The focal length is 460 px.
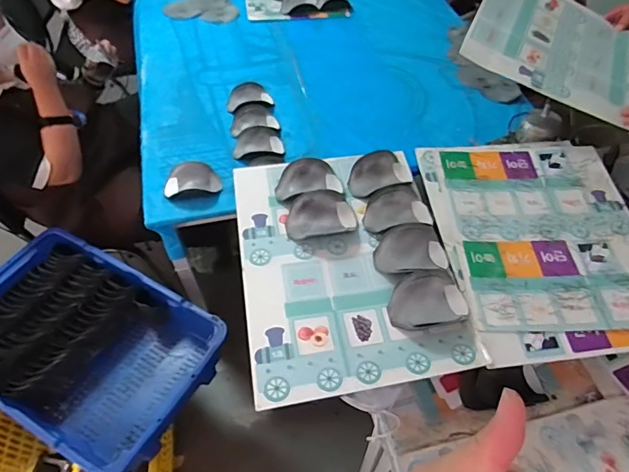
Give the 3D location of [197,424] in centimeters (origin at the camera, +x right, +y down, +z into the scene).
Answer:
(-41.2, 66.6, 162.1)

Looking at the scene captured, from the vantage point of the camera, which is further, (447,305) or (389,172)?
(389,172)

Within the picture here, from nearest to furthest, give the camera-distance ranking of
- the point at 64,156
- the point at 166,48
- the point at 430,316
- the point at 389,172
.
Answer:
the point at 430,316, the point at 389,172, the point at 64,156, the point at 166,48

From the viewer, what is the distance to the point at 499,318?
31.36 inches

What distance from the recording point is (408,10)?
1855 mm

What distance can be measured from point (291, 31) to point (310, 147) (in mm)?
644

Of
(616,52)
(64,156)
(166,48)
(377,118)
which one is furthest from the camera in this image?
(166,48)

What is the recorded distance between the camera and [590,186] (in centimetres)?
98.4

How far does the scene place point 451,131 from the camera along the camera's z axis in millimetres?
1406

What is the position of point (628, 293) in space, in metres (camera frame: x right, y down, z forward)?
(0.590, 0.109, 0.824)

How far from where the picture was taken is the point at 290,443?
160.0cm

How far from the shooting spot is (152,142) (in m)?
1.336

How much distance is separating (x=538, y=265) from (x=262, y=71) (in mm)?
1116

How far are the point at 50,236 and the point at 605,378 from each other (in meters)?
1.485

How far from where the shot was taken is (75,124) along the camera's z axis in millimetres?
1372

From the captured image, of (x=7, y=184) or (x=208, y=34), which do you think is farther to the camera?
(x=208, y=34)

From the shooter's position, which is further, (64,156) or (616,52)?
(64,156)

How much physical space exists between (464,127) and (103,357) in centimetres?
127.4

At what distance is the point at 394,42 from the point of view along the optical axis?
66.46 inches

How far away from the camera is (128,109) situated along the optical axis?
181.1 centimetres

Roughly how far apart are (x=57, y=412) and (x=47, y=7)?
1.904 m

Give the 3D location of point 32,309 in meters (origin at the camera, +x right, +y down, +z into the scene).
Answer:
(-0.748, 0.197, 1.258)

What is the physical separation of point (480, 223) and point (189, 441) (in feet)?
4.172
